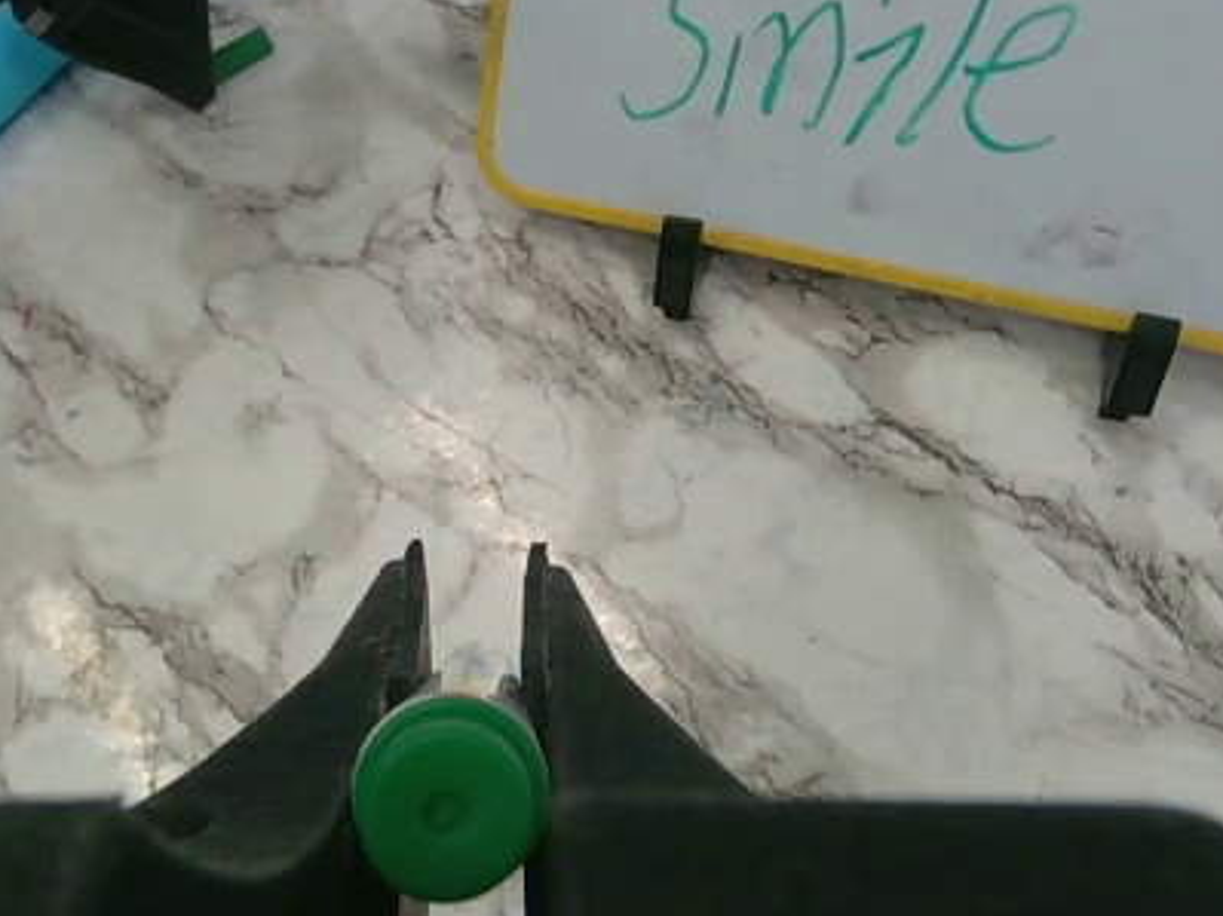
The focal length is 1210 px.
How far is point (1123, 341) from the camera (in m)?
0.390
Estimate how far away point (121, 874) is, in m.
0.036
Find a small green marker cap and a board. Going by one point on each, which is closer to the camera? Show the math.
Small green marker cap: pixel (449, 788), depth ≈ 7.0 cm
Board: pixel (1089, 7), depth ≈ 34.2 cm
Depths: 7.0 < 34.2
Answer: small green marker cap
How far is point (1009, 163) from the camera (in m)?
0.361
